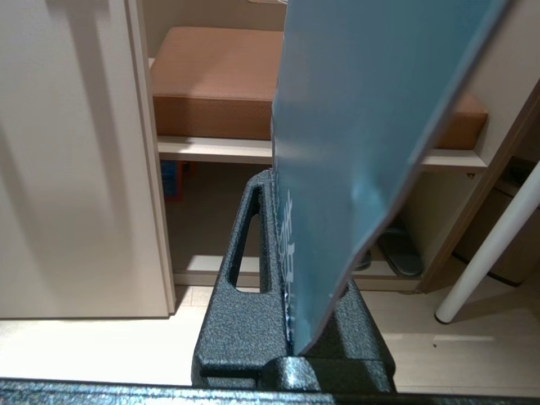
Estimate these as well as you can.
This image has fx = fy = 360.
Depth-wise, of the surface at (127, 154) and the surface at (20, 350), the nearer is the surface at (127, 154).
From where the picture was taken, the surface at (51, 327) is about 832 mm away.
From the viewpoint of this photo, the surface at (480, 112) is 757 mm away.
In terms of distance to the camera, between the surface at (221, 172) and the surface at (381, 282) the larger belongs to the surface at (221, 172).
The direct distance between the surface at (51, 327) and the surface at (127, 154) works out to 541 mm.
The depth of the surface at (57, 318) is 848 mm.
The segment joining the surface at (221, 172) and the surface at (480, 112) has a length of 769 mm.
